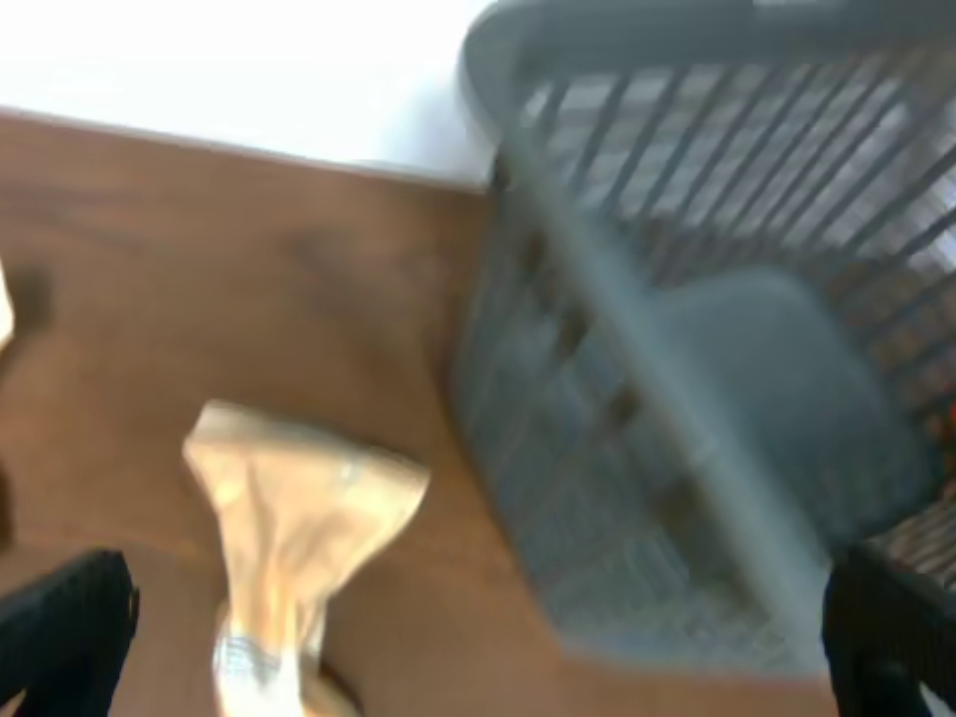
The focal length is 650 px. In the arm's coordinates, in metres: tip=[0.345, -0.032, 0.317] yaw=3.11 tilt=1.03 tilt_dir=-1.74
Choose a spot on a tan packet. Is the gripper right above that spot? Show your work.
Tan packet: pixel (311, 494)
Spot straight below the gripper: (309, 712)
Error right in the picture: about -0.014 m
Error up in the picture: about 0.113 m
Picture right, in the arm's axes = (cos(yaw), sin(yaw)) = (cos(3.11), sin(3.11)) = (-1.000, 0.032)
Picture up, in the arm's axes = (-sin(yaw), cos(yaw)) = (-0.032, -1.000)
Move = error right * picture right + error up * picture up = -0.014 * (-1.000, 0.032) + 0.113 * (-0.032, -1.000) = (0.010, -0.113) m
New position = tip + move = (0.345, -0.032) + (0.010, -0.113) = (0.355, -0.145) m
Length of the move = sqrt(0.010^2 + (-0.113)^2) = 0.113 m
Lined up (within 0.02 m)? 0.113 >= 0.02, so no
